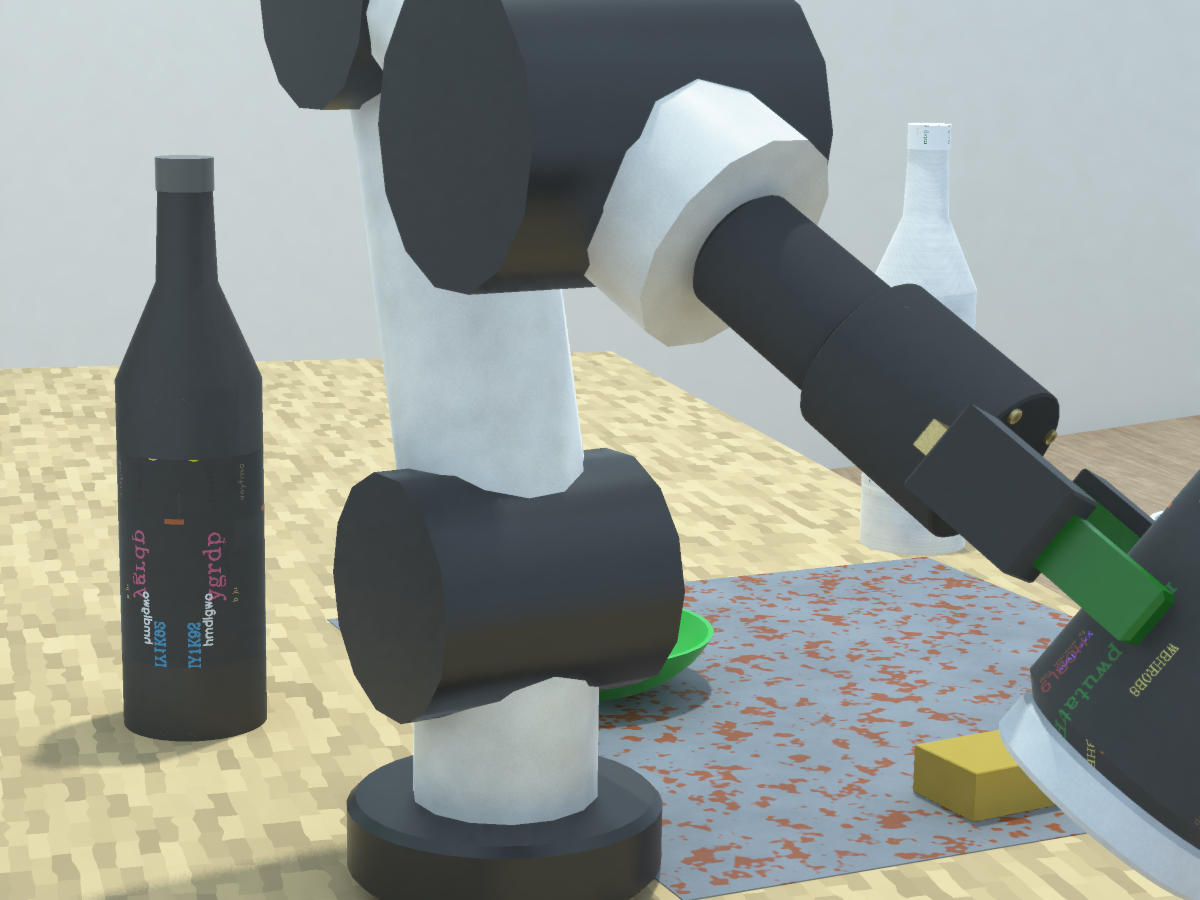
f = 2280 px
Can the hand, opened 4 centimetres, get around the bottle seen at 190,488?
Nope
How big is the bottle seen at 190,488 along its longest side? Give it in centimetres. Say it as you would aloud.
Thirty centimetres
